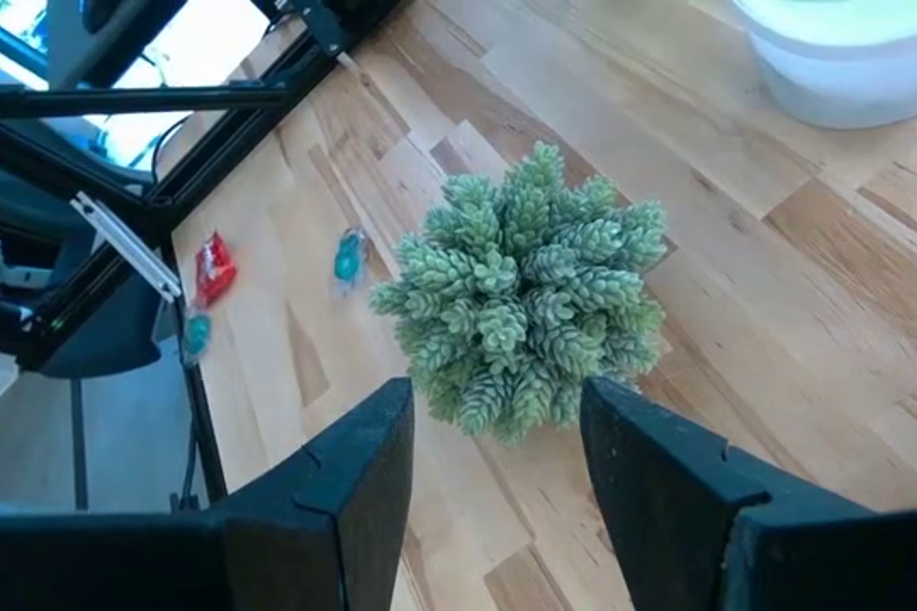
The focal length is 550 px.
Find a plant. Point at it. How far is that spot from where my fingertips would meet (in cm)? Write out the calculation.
Where the fingertips would meet: at (505, 399), depth ≈ 10.9 cm
Plant: at (528, 314), depth ≈ 25.2 cm
Forward = object depth − fingertip depth = 25.2 − 10.9 = 14.3 cm
Right of the fingertips ≈ 2.4 cm
Down from the fingertips ≈ -1.5 cm
Distance = √(forward² + right² + down²) = √(14.3² + 2.4² + (-1.5)²) = 14.6 cm
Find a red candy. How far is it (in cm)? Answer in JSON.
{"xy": [214, 263], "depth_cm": 59.8}
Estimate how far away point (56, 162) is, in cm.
56.9
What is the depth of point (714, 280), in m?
0.330
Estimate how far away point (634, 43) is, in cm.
42.5
